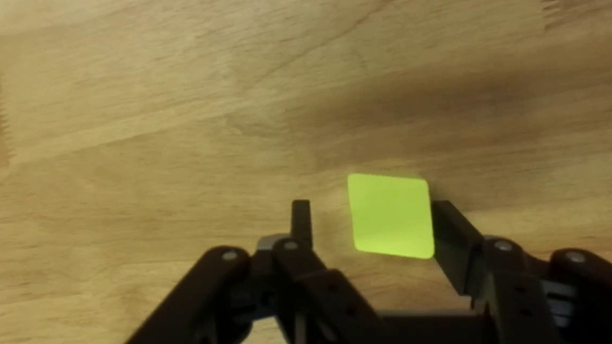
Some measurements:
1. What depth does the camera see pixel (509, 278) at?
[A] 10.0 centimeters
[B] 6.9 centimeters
A
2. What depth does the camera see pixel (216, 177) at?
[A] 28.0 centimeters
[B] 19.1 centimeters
B
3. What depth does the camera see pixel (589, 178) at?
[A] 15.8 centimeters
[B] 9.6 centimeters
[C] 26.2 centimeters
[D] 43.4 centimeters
A
